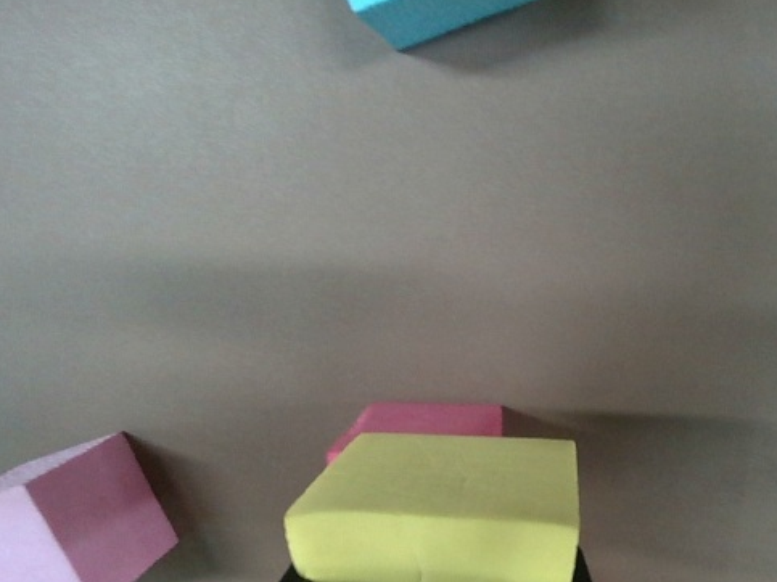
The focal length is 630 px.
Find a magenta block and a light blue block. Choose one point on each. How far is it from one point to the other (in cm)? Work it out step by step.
Magenta block: at (385, 417), depth ≈ 26.2 cm
Light blue block: at (409, 5), depth ≈ 19.8 cm
Gap across the image ≈ 13.9 cm
Depth gap = 26.2 − 19.8 = 6.4 cm
Total distance = √(gap across the image² + depth gap²) = √(13.9² + 6.4²) = 15.3 cm
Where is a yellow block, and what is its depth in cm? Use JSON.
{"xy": [435, 541], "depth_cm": 13.3}
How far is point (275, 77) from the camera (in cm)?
25.2
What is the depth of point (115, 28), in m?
0.253
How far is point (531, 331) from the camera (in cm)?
26.7
